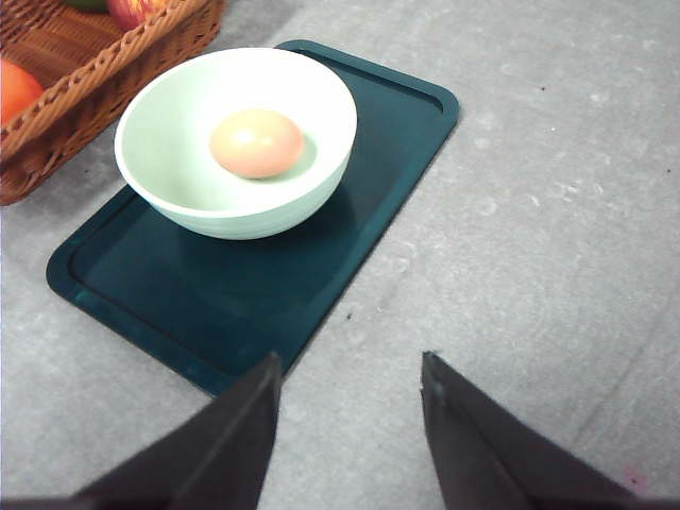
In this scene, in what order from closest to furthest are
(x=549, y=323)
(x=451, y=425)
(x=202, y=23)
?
(x=451, y=425), (x=549, y=323), (x=202, y=23)

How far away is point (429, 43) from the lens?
402mm

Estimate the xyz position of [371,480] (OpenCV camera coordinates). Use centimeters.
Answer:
(1.0, 10.7, 22.8)

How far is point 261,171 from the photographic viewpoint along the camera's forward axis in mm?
289

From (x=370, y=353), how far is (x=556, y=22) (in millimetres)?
337

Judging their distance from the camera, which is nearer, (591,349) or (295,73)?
(591,349)

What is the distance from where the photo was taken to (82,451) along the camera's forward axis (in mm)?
238

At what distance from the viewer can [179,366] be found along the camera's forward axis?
0.25m

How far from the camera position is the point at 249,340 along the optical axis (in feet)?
0.86

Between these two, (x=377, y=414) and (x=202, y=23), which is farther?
(x=202, y=23)

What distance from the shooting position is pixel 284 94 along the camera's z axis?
30.9 centimetres

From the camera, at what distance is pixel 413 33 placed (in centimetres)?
40.9

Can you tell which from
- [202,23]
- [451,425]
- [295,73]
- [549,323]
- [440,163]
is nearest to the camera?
[451,425]

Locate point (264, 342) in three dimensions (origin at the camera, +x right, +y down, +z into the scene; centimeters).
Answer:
(-4.6, 4.8, 26.1)

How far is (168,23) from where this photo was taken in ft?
1.05

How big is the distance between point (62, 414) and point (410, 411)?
17.8 centimetres

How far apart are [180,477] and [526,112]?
0.35 metres

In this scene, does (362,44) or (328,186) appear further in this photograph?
(362,44)

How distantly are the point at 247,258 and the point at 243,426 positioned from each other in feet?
0.68

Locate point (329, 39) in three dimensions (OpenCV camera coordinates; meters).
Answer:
(-0.016, -0.181, 0.408)

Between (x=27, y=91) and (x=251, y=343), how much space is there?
0.22 m

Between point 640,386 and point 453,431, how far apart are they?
203 millimetres

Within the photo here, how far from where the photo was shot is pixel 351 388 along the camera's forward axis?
25.1 cm
